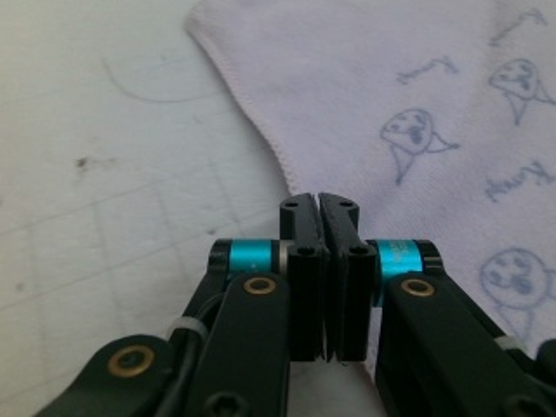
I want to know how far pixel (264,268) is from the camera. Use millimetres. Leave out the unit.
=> 81
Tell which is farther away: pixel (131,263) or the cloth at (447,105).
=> cloth at (447,105)
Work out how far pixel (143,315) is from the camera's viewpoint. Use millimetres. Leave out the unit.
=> 103
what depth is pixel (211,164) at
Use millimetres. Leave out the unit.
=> 131
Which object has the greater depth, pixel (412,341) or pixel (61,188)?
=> pixel (61,188)
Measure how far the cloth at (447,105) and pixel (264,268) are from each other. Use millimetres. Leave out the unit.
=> 113
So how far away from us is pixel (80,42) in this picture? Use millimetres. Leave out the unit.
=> 163
